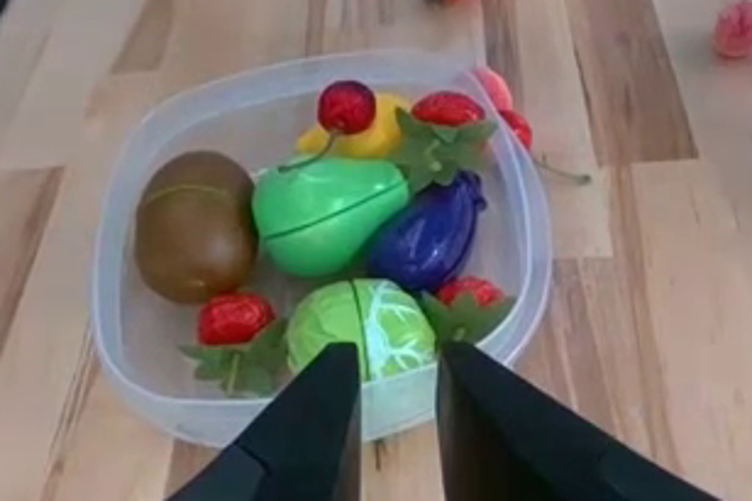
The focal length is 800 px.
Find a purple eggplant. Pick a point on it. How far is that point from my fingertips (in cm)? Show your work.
Where the fingertips would meet: at (411, 378), depth ≈ 10.9 cm
Purple eggplant: at (418, 252), depth ≈ 28.2 cm
Forward = object depth − fingertip depth = 28.2 − 10.9 = 17.3 cm
Right of the fingertips ≈ 1.9 cm
Down from the fingertips ≈ -1.5 cm
Total distance = √(forward² + right² + down²) = √(17.3² + 1.9² + (-1.5)²) = 17.5 cm
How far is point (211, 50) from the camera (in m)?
0.455
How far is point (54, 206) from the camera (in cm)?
39.9
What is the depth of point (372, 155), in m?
0.310
